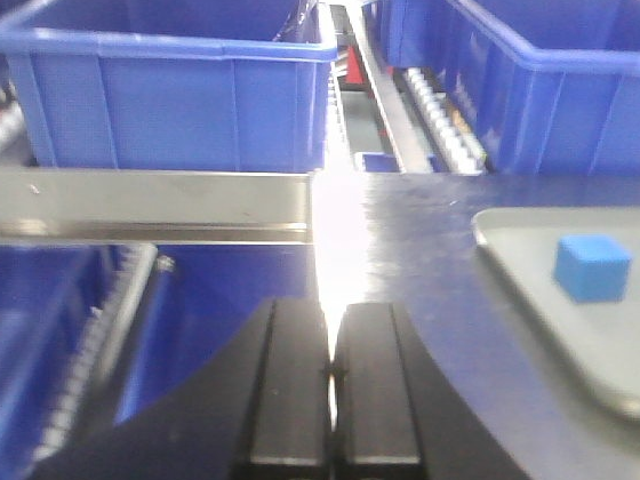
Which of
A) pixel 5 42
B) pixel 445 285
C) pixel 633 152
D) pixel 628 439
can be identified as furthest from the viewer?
pixel 633 152

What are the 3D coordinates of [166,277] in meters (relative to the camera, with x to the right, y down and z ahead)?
(-0.291, 0.070, 1.083)

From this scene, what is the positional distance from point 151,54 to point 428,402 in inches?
20.80

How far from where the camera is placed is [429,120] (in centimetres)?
84.2

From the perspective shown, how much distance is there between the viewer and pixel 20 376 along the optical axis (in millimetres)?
905

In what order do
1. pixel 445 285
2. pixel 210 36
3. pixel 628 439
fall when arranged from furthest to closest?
1. pixel 210 36
2. pixel 445 285
3. pixel 628 439

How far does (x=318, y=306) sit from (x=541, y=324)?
0.30 m

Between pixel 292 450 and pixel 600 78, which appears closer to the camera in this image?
pixel 292 450

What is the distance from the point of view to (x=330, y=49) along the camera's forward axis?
1.825ft

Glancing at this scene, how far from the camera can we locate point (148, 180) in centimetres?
62.3

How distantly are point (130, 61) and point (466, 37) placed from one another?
47.3 cm

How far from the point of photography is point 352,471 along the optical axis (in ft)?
0.25

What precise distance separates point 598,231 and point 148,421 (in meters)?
0.50

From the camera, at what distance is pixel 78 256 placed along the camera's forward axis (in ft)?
3.63

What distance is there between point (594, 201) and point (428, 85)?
0.43 meters

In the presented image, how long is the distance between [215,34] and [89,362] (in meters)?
0.69

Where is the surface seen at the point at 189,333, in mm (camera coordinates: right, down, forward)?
(-275, 196, 1210)

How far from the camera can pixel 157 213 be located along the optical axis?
25.58 inches

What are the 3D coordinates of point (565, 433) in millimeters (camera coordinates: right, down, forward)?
(126, 99, 300)

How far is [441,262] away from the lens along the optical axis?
0.45 meters

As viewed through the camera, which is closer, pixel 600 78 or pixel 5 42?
pixel 5 42

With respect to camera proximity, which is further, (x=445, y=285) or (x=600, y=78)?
(x=600, y=78)

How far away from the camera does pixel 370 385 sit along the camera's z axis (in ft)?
0.31
